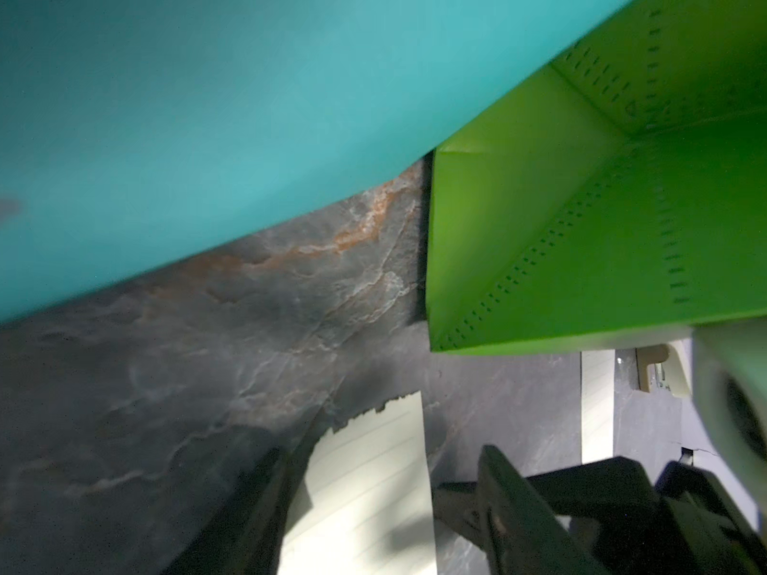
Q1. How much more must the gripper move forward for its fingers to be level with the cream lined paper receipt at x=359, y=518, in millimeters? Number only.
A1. 6

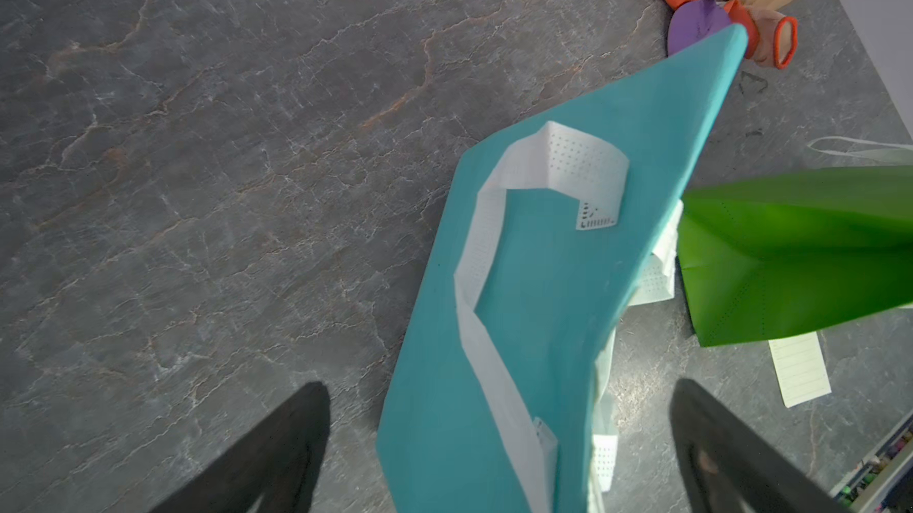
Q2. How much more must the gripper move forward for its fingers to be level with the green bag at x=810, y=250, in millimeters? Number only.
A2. 163

